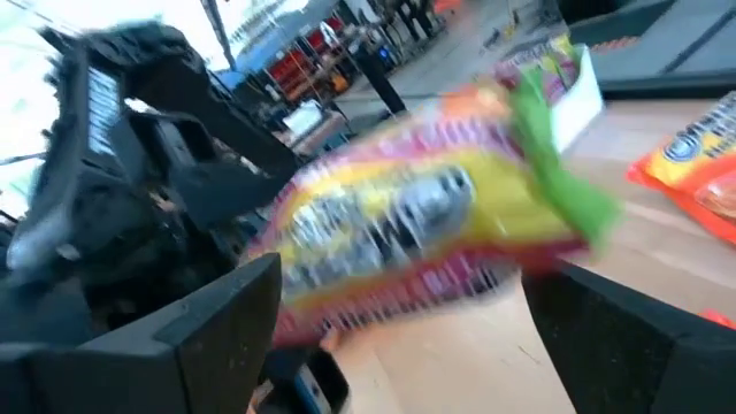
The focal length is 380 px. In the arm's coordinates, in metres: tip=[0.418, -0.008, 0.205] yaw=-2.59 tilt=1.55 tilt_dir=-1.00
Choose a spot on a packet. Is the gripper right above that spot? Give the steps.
Packet: at (426, 224)
Going straight down, the gripper lands at: (402, 270)
Error right in the image ~ 0.015 m
Error up in the image ~ -0.008 m (measured in the arm's xy plane; from this camera angle, the point appears above the landing spot)
Image right, in the arm's axes = (cos(yaw), sin(yaw)) = (cos(-2.59), sin(-2.59)) = (-0.852, -0.524)
Image up, in the arm's axes = (-sin(yaw), cos(yaw)) = (0.524, -0.852)
Move = error right * image right + error up * image up = 0.015 * (-0.852, -0.524) + (-0.008) * (0.524, -0.852) = (-0.017, -0.001) m
New position = tip + move = (0.418, -0.008) + (-0.017, -0.001) = (0.401, -0.009) m
Length of the move = sqrt((-0.017)**2 + (-0.001)**2) = 0.017 m
Lined up (within 0.02 m)? 0.017 < 0.02, so yes
